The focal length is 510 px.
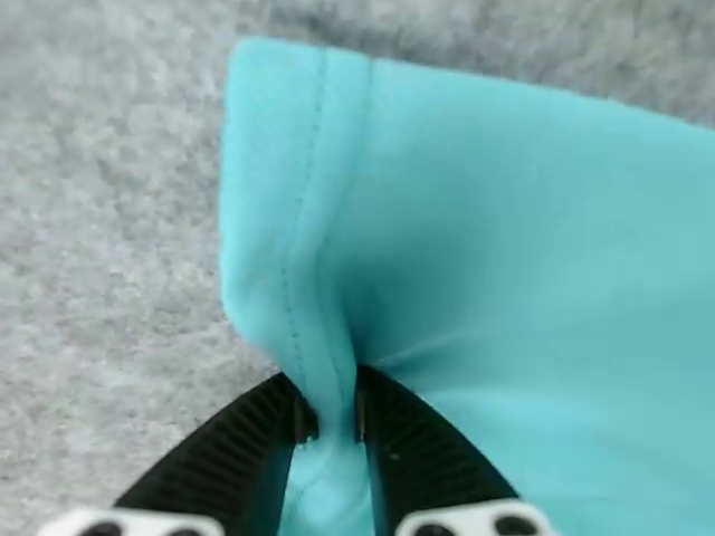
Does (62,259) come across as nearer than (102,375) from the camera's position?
Yes

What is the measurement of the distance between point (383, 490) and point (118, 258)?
0.054 metres

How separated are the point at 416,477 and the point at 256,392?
0.034 meters

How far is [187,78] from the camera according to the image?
0.053 meters

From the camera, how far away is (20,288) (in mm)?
75

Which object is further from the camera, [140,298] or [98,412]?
[98,412]

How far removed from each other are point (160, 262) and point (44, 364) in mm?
36

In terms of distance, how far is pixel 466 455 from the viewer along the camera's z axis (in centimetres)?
8.8

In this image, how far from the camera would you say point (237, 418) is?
0.095 m

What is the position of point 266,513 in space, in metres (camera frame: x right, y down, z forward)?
(-0.013, 0.042, 0.087)

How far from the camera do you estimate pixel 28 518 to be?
0.141 meters

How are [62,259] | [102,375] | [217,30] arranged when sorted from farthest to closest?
[102,375] → [62,259] → [217,30]

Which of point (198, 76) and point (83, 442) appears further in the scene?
point (83, 442)

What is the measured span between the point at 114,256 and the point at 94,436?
57 millimetres

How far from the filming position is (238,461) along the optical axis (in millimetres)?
87

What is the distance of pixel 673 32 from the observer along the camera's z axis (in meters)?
0.050

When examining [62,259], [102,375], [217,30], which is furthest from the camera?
[102,375]

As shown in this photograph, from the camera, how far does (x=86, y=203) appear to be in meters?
0.064

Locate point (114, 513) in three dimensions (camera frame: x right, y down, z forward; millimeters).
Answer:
(-34, 36, 74)

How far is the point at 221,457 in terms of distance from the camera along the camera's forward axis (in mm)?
87

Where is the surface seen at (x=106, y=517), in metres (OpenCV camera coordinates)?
(-0.034, 0.036, 0.073)
